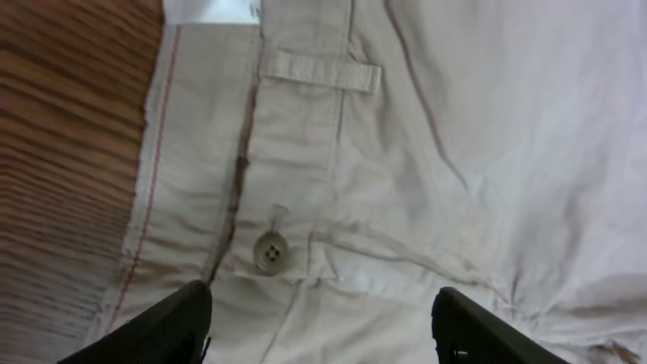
Q1. vertical gripper-frame offset to the waistband at pixel (x=202, y=152)?
A1. Up: 1.9cm

Q2. Tell me the sideways distance I'd have to cover to line up with the waistband at pixel (x=202, y=152).
A2. Left: 5.5cm

Q3. How far apart sideways are the gripper tips and the button at pixel (x=269, y=251), and in what direction?
A3. Left: 2.7cm

